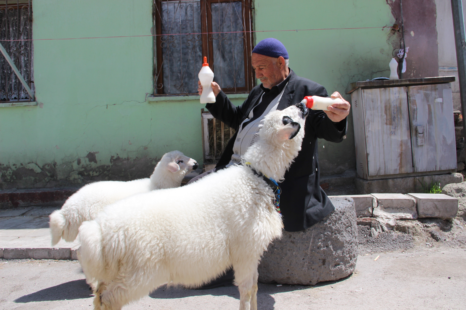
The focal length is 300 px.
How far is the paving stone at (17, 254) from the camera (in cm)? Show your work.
Endpoints: (2, 257), (32, 257)
Real size ≈ 37.8 cm
Apparent size = 32 − 2 = 30 px
Depth = focal length × real size ÷ apparent size = 300 × 37.8 ÷ 30 = 378.0 cm
